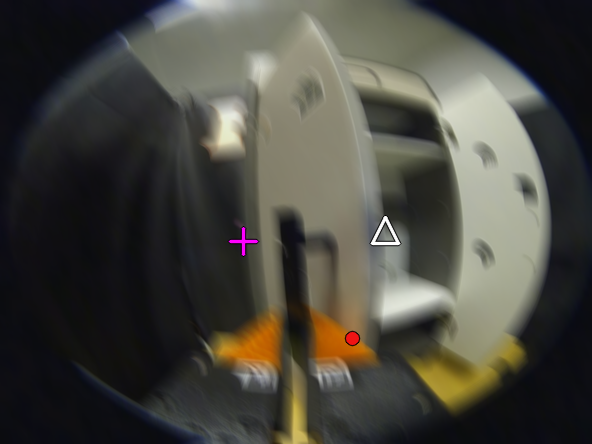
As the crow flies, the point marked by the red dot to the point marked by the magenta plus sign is 28.7 in.
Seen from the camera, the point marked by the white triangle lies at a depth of 26.8 in.
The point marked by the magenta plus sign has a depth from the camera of 30.5 in.
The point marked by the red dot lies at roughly 3.5 in from the camera.
